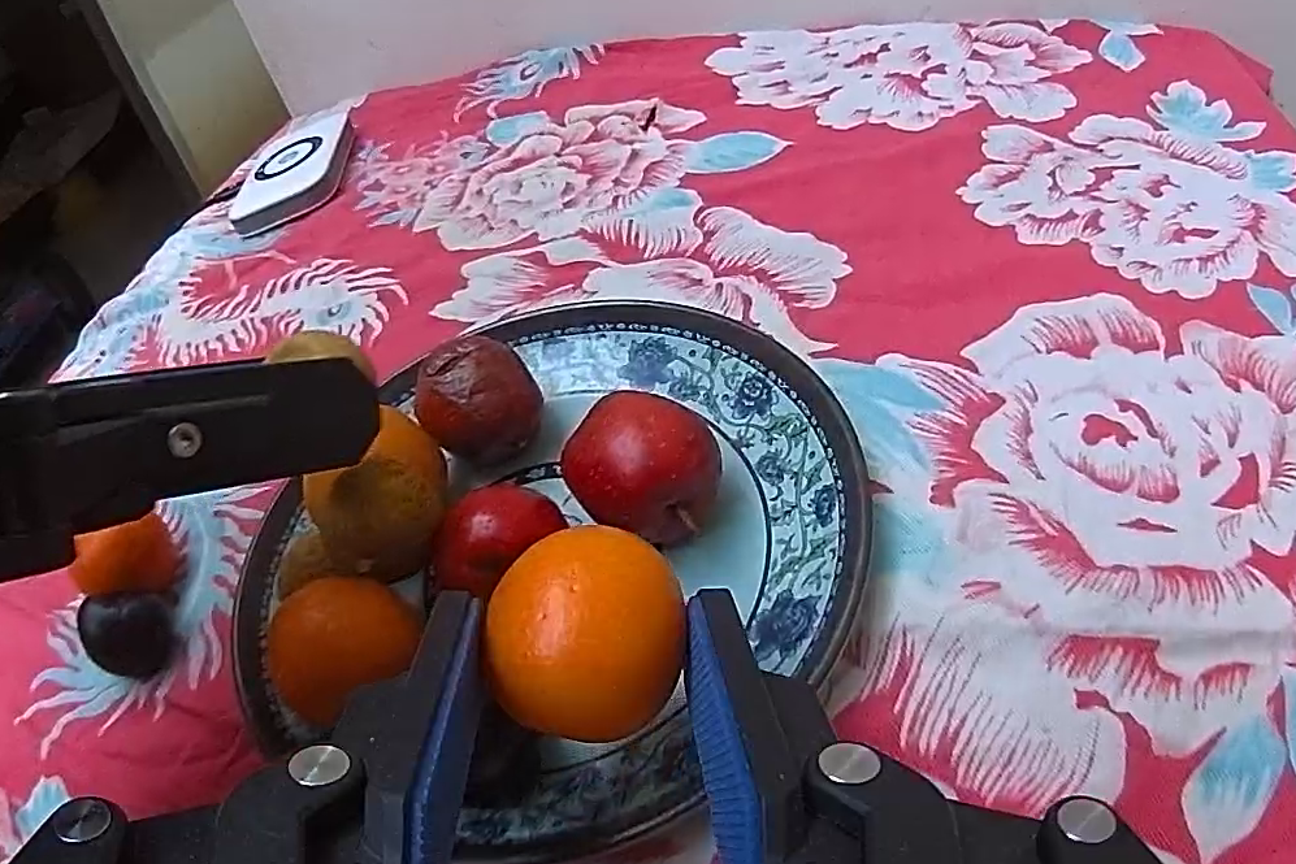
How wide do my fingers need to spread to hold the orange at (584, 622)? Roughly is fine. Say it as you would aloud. three centimetres
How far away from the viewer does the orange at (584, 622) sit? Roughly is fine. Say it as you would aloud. eleven centimetres
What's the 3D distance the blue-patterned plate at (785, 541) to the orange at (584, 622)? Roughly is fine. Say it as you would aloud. seven centimetres
